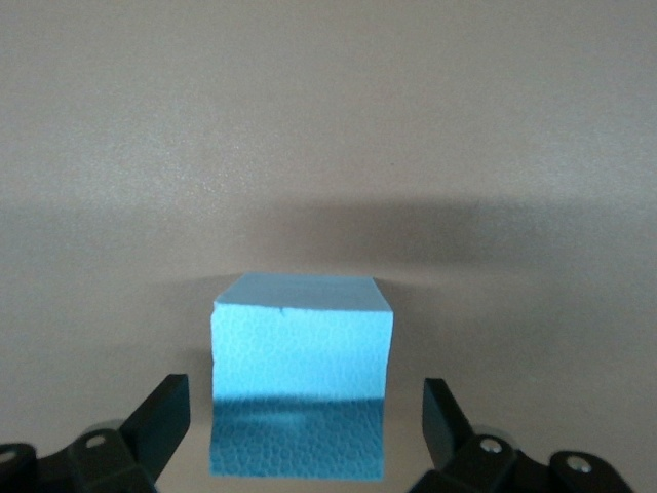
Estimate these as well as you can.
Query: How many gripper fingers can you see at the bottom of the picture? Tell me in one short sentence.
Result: There are two gripper fingers in view.
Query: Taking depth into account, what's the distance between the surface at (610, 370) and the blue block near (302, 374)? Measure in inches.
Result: Approx. 6.2 inches.
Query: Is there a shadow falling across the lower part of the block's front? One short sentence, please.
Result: Yes, the lower part of its front is in shadow.
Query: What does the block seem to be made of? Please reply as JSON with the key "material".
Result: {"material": "foam"}
